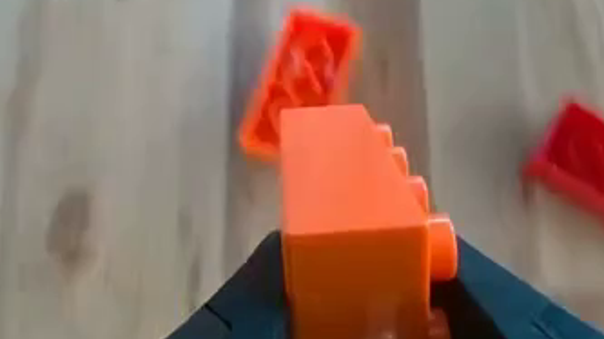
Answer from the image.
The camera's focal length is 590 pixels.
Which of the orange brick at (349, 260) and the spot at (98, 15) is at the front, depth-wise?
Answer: the orange brick at (349, 260)
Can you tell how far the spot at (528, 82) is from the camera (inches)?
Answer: roughly 10.4 in
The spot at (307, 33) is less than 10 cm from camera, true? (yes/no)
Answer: no
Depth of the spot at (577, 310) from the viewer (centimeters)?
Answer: roughly 23.9 cm
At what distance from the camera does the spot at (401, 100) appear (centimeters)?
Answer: roughly 26.3 cm
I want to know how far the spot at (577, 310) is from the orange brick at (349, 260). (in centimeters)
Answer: roughly 19.6 cm
